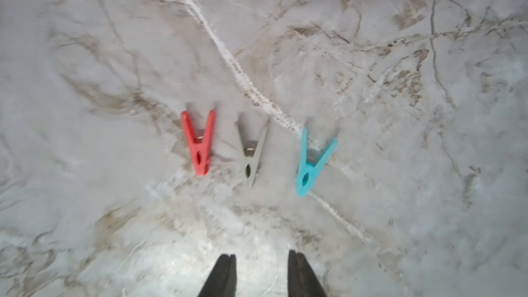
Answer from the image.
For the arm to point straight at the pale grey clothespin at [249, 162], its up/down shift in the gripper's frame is 4.0 centimeters down.
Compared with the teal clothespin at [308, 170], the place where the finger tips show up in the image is lower.
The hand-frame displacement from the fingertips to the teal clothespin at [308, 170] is 3.8 centimeters right, 4.1 centimeters down and 11.3 centimeters forward.
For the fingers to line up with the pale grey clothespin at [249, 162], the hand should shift 1.4 centimeters left.
